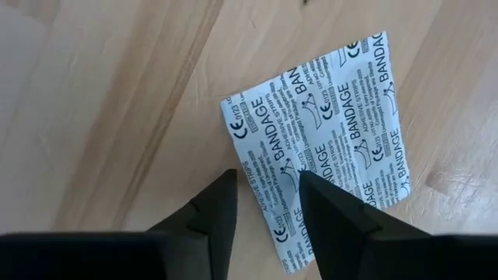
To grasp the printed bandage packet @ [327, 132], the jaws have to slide right.
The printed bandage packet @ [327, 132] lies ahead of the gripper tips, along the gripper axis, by 9 mm.
